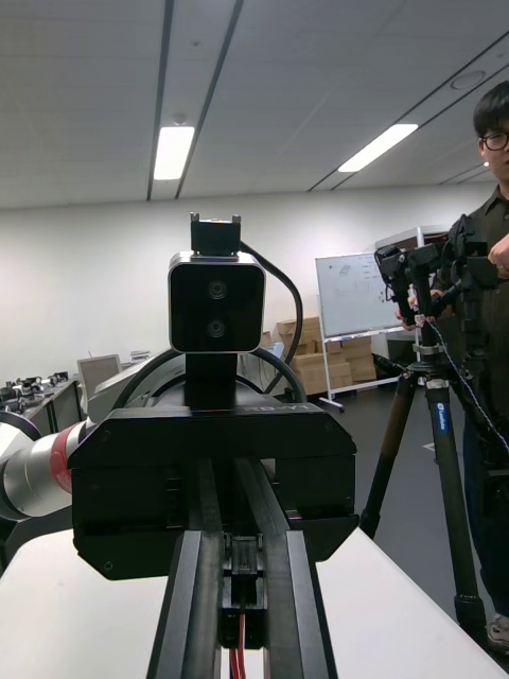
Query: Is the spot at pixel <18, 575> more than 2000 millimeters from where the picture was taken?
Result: no
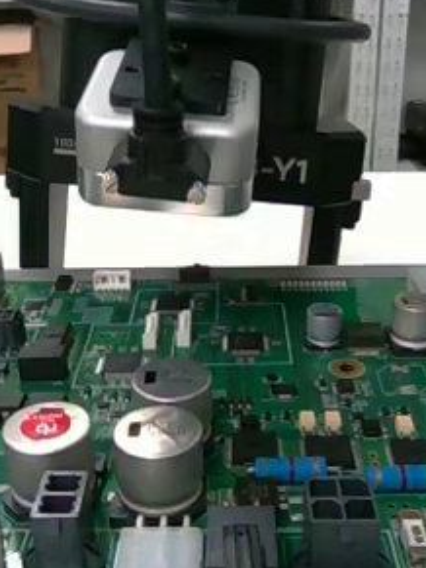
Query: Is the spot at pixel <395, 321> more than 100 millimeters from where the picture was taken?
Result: yes
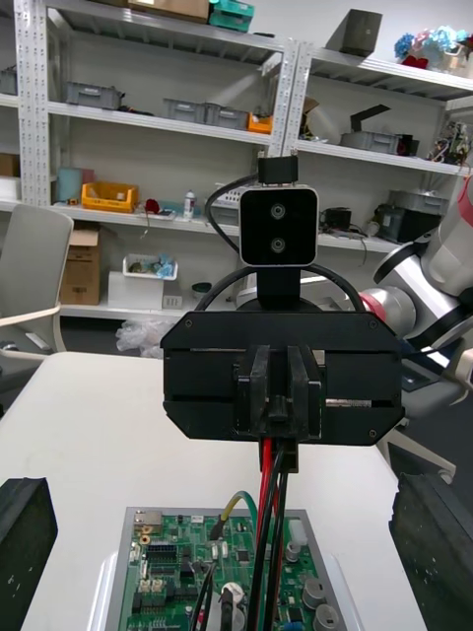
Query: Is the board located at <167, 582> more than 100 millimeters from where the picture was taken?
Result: yes
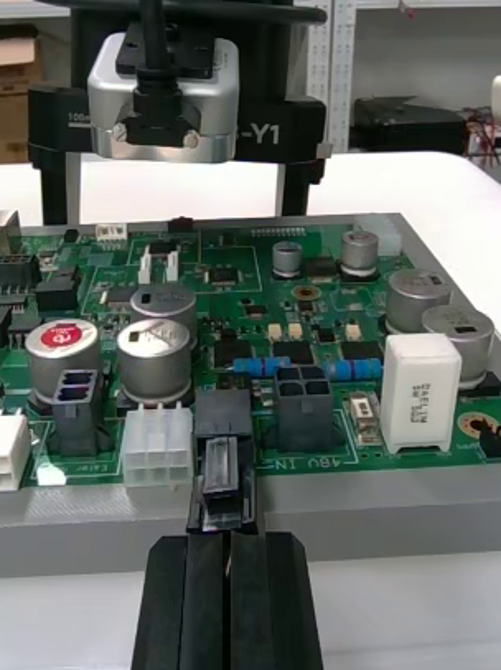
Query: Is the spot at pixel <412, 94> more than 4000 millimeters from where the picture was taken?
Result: no
